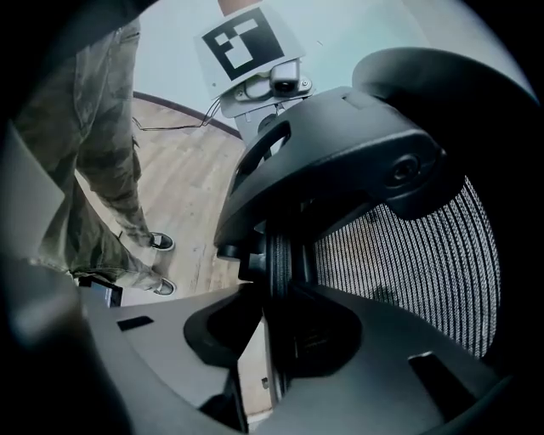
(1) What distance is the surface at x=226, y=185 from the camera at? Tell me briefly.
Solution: Depth: 112.8 centimeters.
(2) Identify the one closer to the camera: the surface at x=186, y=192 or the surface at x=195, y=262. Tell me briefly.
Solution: The surface at x=195, y=262 sits closer.
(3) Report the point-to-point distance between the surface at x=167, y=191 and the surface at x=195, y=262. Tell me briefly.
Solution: They're about 57.2 centimeters apart.
